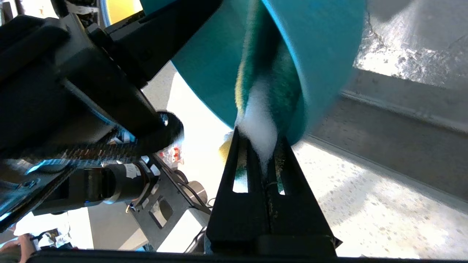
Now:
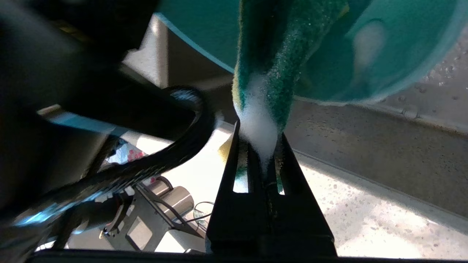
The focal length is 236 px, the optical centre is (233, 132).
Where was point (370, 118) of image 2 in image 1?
[382, 115]
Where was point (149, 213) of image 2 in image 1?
[172, 192]
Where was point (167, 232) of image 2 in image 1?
[187, 210]
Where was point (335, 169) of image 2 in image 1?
[343, 151]
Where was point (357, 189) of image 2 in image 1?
[361, 168]
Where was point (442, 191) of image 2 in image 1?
[438, 176]
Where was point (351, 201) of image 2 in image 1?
[356, 179]
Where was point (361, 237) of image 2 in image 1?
[363, 212]
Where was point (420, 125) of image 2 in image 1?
[429, 123]
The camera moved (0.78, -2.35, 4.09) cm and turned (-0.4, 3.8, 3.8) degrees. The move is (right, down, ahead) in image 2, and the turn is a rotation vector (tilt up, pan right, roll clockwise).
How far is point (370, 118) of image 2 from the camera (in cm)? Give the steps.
In image 1: (382, 115)
Lens distortion: small
With the camera's turn undone = (382, 115) rotated by (0.4, -3.8, -3.8) degrees = (360, 105)
Shift in y = 105 − 118 = -13 px
Pixels from centre = 105 − 132 = -27 px
Depth = (focal length × move down − pixels from centre × move ahead) ÷ shift = (236 × (-2.35) − (-27) × 4.09) ÷ (-13) = (-554.6 − (-110.43)) ÷ (-13) = -444.17 ÷ (-13) = 34.2 cm
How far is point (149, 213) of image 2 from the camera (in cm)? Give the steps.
In image 1: (172, 192)
Lens distortion: small
With the camera's turn undone = (172, 192) rotated by (0.4, -3.8, -3.8) degrees = (159, 196)
Shift in y = 196 − 213 = -17 px
Pixels from centre = 196 − 132 = 64 px
Depth = (focal length × move down − pixels from centre × move ahead) ÷ shift = (236 × (-2.35) − 64 × 4.09) ÷ (-17) = (-554.6 − 261.76) ÷ (-17) = -816.36 ÷ (-17) = 48.0 cm
